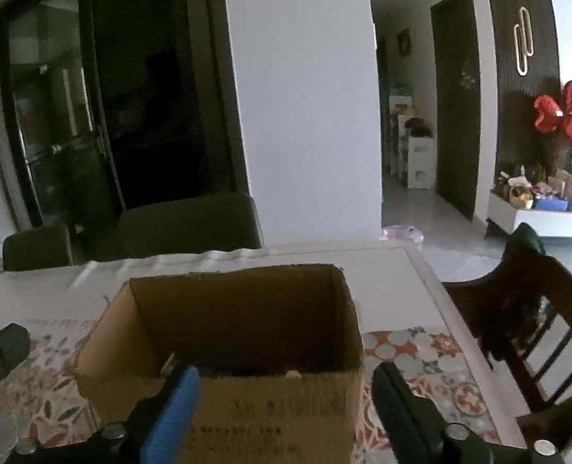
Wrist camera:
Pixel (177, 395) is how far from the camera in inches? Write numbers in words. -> four inches
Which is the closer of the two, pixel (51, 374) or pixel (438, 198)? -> pixel (51, 374)
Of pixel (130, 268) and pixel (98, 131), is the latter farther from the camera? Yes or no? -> yes
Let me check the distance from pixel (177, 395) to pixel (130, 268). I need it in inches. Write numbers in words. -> twenty-seven inches
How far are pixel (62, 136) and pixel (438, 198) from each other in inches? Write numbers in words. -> one hundred thirty-one inches
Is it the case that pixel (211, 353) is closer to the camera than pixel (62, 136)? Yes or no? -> yes
